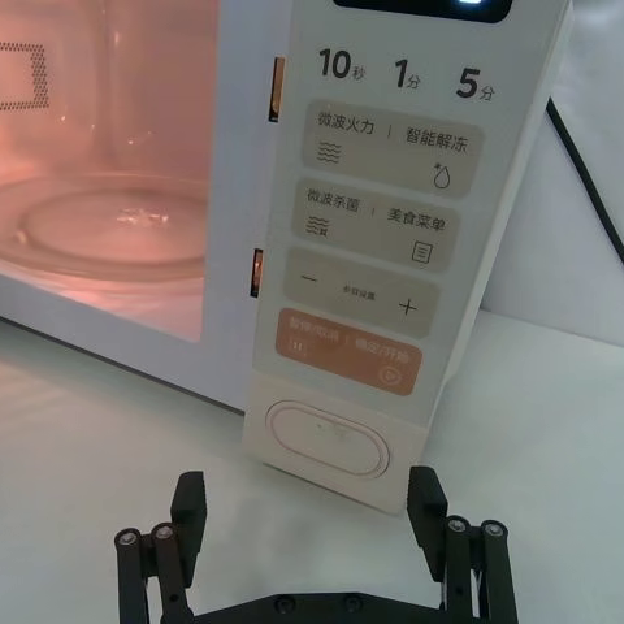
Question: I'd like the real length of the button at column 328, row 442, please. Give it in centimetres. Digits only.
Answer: 5.6

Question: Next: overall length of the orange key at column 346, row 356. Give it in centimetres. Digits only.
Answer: 5.9

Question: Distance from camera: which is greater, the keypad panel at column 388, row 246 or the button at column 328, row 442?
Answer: button

